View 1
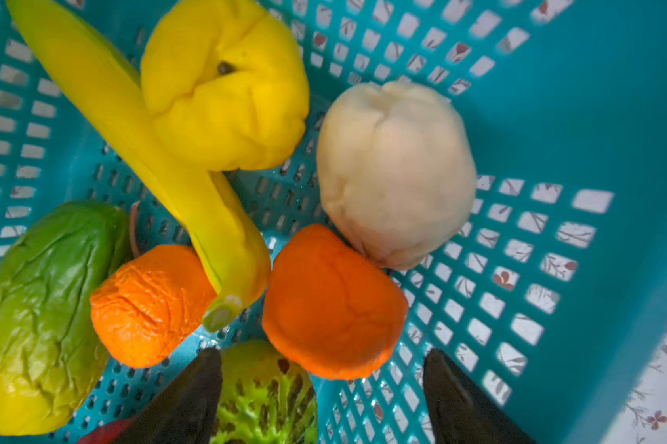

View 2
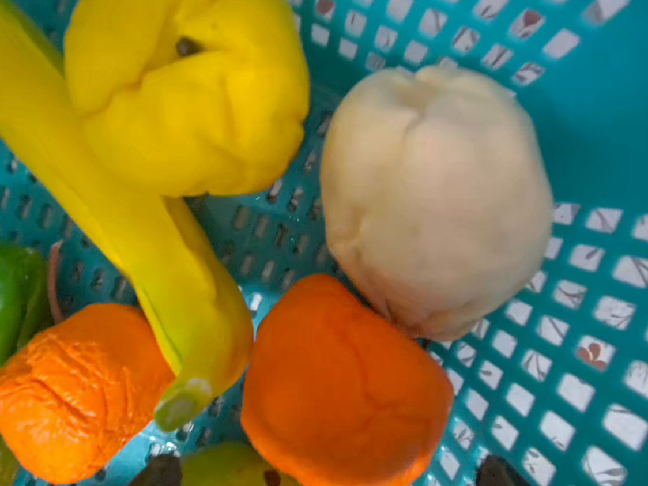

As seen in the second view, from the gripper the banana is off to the left.
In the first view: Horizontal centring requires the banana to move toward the right.
